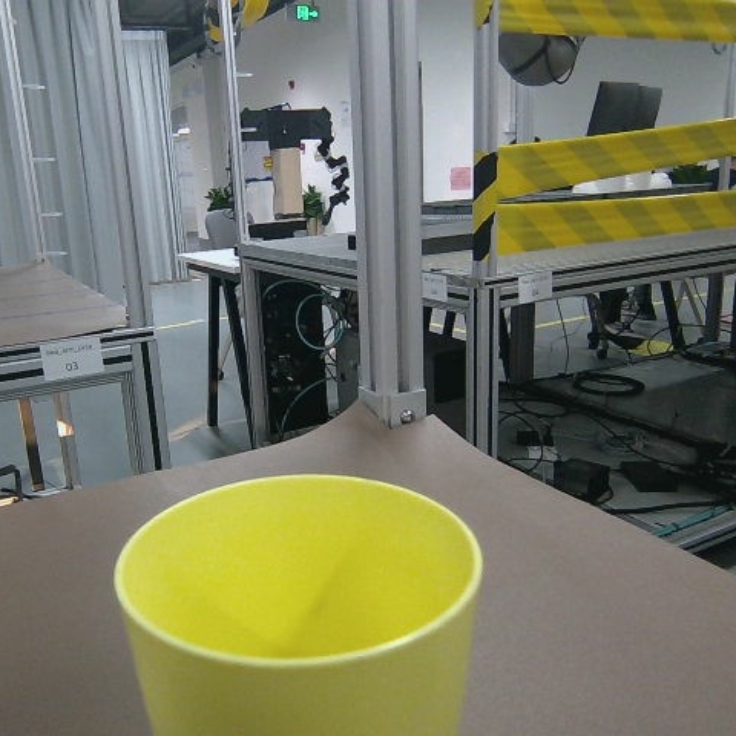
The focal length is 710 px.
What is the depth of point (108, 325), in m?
1.030
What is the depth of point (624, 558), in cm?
32.1
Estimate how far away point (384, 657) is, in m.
0.129
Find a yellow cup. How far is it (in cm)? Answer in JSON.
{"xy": [299, 614], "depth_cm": 19.9}
